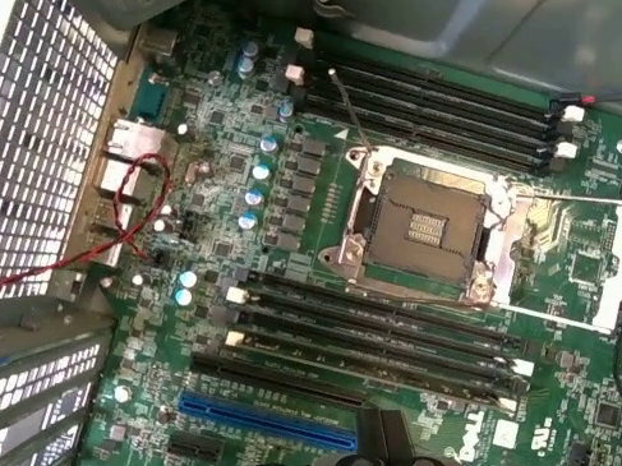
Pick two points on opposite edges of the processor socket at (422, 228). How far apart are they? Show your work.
True size ≈ 8.5 cm
Endpoints: (350, 210), (507, 251)
Size in the image = sqrt((507 - 350)^2 + (251 - 210)^2) = 162 px
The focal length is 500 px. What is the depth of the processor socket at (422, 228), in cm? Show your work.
Depth = focal length * true size / size in the image = 500 * 8.5 / 162 = 26.2 cm
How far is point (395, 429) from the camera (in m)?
0.133
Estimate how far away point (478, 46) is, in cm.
25.3
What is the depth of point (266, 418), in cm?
24.6
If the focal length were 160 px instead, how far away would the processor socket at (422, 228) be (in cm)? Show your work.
Depth = focal length * true size / size in the image = 160 * 8.5 / 162 = 8.4 cm
